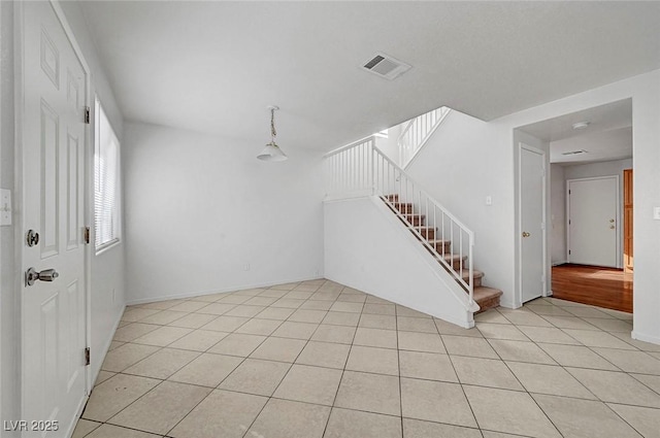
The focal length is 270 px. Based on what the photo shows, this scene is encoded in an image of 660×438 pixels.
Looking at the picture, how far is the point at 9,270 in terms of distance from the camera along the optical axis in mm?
1005

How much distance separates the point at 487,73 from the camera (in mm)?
2568

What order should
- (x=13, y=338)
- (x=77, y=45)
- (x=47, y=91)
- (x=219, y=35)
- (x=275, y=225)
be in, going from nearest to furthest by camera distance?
(x=13, y=338), (x=47, y=91), (x=77, y=45), (x=219, y=35), (x=275, y=225)

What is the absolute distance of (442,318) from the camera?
10.4 feet

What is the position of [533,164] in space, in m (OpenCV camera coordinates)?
(2.89, -0.78, 3.86)

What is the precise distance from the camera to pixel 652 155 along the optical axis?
2576 mm

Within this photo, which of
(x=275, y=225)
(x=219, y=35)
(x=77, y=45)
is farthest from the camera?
(x=275, y=225)

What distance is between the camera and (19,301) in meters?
1.03

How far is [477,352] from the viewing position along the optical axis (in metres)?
2.38

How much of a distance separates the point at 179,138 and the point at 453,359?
4.46 m

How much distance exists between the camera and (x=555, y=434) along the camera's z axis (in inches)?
58.2

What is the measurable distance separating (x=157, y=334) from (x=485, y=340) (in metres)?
3.29

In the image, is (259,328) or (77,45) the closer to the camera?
(77,45)

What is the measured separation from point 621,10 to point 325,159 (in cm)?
423

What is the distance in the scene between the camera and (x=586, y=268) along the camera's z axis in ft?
20.5

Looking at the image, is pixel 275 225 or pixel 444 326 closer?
pixel 444 326

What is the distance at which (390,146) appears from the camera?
6.51 m

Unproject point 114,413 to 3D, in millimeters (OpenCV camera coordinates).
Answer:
(-1319, 1196, 1666)

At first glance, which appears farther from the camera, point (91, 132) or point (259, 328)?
point (259, 328)

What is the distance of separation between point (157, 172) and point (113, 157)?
745 mm

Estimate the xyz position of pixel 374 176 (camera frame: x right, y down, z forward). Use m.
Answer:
(0.74, -0.70, 4.49)

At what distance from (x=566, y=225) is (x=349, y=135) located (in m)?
6.38

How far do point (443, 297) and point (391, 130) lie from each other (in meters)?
4.55
